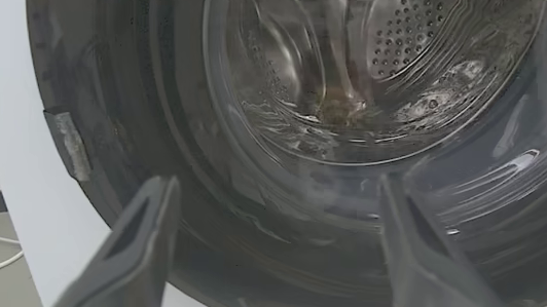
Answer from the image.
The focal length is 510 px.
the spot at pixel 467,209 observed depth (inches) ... 17
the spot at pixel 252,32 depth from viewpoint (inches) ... 14
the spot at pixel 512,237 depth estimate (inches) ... 16
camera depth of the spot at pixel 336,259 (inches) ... 16
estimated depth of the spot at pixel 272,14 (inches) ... 15
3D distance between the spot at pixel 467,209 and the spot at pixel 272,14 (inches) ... 9
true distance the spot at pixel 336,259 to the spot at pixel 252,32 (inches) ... 8
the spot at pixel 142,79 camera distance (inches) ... 13
